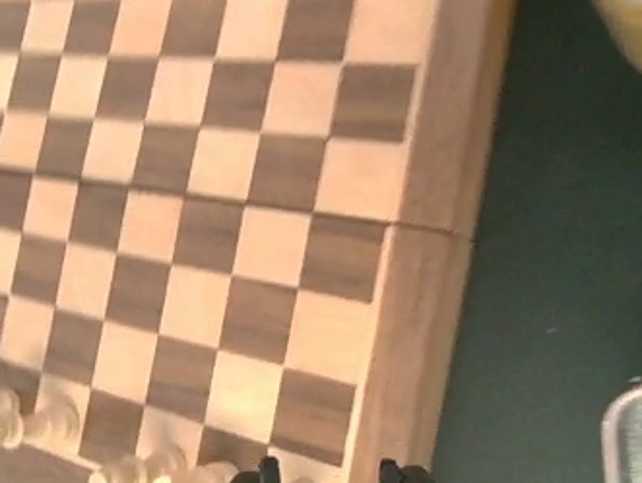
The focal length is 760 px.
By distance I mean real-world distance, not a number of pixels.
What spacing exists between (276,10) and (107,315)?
0.482 feet

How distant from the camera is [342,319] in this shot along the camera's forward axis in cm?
27.6

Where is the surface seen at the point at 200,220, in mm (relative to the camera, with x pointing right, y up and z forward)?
(-49, 9, 311)

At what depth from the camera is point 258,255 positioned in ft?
0.969

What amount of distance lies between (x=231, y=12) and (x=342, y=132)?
0.079 meters

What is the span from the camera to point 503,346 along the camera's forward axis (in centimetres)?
27.3

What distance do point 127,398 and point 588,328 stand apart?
0.607 ft

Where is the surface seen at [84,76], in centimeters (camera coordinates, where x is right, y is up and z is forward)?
(-11.1, 7.7, 35.3)

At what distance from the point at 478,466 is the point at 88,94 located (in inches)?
9.27

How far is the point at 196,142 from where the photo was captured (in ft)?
1.042

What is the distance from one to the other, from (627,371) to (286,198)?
5.35 inches

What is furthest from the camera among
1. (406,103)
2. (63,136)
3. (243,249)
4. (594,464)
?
(63,136)

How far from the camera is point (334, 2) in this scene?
297 mm

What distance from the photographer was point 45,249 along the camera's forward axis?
1.145ft

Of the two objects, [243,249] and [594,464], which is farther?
[243,249]

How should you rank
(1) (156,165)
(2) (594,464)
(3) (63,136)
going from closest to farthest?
(2) (594,464) < (1) (156,165) < (3) (63,136)

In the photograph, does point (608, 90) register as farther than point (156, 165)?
No

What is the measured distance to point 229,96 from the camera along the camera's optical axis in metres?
0.313

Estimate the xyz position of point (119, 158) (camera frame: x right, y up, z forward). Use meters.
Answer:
(-0.090, 0.037, 0.336)

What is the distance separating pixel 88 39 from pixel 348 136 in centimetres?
15.0

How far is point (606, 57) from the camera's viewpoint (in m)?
0.271

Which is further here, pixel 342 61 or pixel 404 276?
pixel 342 61

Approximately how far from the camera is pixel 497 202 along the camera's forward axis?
0.924 ft
